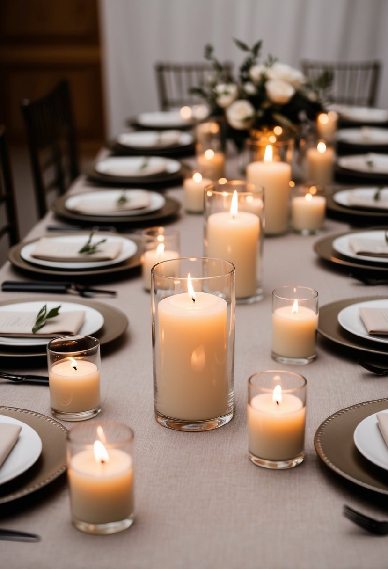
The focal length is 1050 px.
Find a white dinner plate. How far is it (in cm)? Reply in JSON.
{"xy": [79, 265], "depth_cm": 231.5}
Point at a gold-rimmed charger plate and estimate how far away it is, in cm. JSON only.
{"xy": [76, 272], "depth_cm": 230.0}
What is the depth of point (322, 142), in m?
3.021
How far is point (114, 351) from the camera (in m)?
1.974
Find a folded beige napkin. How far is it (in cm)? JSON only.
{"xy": [73, 250], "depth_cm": 237.6}
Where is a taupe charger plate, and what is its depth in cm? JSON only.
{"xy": [343, 334], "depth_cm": 196.5}
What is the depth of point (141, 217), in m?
2.686
